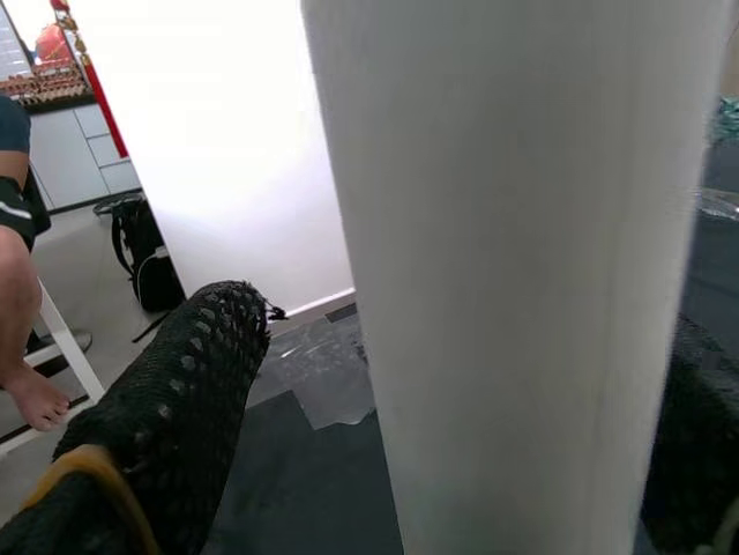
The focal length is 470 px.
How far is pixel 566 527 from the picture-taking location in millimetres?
64

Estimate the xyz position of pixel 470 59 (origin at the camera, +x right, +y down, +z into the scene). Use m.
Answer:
(0.010, -0.021, 0.046)

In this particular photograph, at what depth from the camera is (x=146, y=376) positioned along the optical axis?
0.06 m

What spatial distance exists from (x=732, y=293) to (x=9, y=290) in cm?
109.2

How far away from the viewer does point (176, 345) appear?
0.226 ft

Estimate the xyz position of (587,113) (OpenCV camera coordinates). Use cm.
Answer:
(2.2, -1.7, 4.8)

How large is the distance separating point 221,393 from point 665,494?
6.7cm

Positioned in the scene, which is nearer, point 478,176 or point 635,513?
point 478,176

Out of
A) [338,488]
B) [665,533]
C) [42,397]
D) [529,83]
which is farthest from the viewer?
[42,397]

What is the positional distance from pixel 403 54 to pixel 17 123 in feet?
4.15

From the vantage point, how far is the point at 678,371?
0.06m

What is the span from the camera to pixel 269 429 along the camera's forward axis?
279 millimetres

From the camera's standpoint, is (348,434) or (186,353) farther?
(348,434)

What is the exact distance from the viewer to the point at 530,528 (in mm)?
63

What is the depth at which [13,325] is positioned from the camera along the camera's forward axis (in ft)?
3.04

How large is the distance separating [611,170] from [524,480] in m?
0.04

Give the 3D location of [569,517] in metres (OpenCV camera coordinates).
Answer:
(0.027, 0.033, 0.063)

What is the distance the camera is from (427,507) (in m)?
0.07

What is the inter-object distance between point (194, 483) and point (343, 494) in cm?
18.8

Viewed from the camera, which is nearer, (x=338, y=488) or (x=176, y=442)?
(x=176, y=442)

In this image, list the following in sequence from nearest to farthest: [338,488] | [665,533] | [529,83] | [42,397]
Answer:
[529,83]
[665,533]
[338,488]
[42,397]

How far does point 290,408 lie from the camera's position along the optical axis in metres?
0.29

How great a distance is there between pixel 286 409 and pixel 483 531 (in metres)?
0.24
